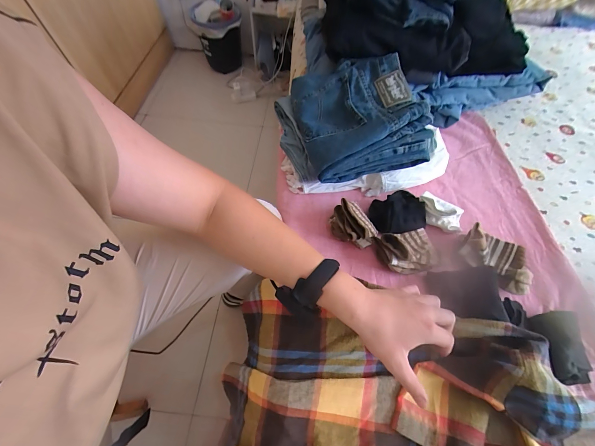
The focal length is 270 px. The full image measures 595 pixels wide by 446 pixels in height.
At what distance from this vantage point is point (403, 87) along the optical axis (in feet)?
1.79

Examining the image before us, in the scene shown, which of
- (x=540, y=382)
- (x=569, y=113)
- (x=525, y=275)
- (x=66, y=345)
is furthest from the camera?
(x=569, y=113)

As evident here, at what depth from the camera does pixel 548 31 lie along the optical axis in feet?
3.32

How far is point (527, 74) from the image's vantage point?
681 millimetres

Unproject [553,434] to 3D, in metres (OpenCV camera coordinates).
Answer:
(0.329, 0.273, 0.342)

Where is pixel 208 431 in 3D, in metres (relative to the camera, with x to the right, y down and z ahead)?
(-0.259, 0.605, 0.769)

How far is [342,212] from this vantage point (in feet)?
1.65

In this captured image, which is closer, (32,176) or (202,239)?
(32,176)

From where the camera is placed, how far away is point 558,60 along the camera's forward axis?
35.66 inches

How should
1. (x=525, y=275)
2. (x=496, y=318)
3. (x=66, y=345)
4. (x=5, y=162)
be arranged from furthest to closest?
(x=525, y=275)
(x=496, y=318)
(x=66, y=345)
(x=5, y=162)

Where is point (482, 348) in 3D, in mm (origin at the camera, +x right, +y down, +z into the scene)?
(271, 184, 389)

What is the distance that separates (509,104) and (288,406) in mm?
954

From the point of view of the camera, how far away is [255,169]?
139.1 cm

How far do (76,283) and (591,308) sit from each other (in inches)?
29.36

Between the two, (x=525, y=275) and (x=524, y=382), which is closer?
(x=524, y=382)

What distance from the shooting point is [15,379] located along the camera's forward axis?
9.03 inches

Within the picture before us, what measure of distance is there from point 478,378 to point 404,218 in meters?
0.28

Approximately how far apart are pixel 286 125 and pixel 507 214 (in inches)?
20.45

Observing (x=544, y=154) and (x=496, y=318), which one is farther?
(x=544, y=154)

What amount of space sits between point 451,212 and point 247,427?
1.626 ft

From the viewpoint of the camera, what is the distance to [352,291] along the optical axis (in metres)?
0.34

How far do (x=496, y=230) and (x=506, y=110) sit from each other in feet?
1.45

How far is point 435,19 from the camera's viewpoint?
59.7 centimetres
